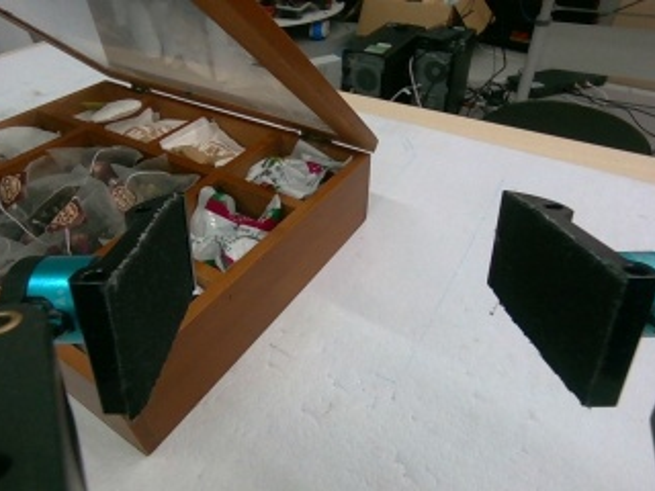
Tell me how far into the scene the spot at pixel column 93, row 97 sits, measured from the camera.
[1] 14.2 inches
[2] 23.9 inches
1

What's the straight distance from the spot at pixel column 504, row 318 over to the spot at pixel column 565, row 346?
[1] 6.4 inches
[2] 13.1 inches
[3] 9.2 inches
1

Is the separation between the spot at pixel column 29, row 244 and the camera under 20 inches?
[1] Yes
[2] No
1

